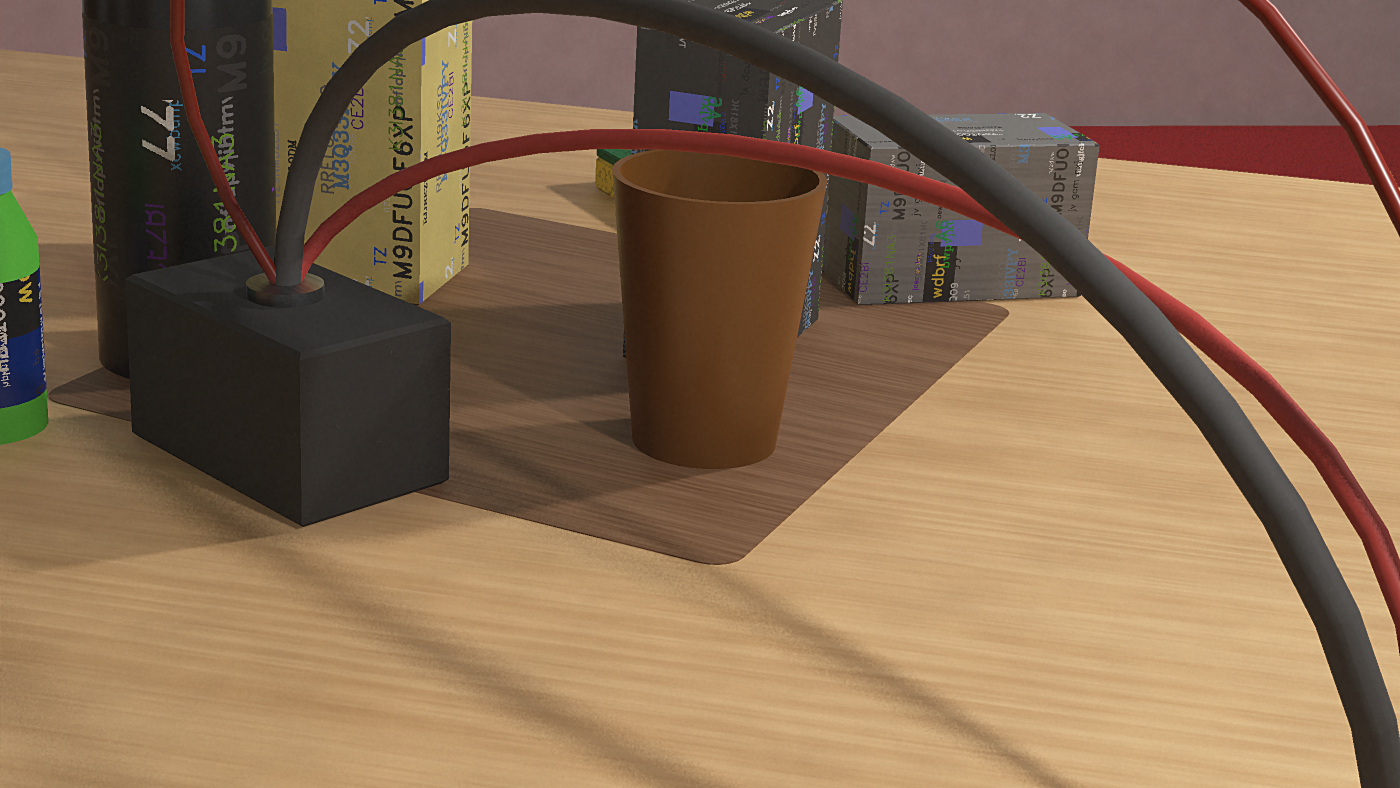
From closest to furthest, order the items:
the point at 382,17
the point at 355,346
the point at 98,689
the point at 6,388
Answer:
1. the point at 98,689
2. the point at 355,346
3. the point at 6,388
4. the point at 382,17

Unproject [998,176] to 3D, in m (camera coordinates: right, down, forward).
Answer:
(0.073, -0.053, 0.526)

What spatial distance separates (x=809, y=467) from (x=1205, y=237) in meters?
0.43

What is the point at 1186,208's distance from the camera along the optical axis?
125.0 cm

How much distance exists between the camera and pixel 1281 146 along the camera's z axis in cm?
435.3

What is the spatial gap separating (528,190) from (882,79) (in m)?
3.16

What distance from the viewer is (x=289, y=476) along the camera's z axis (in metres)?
0.77

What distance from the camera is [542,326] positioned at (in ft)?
3.26

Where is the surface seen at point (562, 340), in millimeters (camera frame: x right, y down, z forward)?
(-63, -24, 976)

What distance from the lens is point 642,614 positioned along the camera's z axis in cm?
72.5

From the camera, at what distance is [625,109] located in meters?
4.20

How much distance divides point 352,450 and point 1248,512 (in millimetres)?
345

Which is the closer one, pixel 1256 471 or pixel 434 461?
pixel 1256 471

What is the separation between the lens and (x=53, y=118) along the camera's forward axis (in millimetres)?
1302

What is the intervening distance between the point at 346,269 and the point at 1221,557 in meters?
0.44

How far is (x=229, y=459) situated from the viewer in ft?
2.61

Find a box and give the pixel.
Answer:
(943, 243)

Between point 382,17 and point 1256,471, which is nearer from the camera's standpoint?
point 1256,471
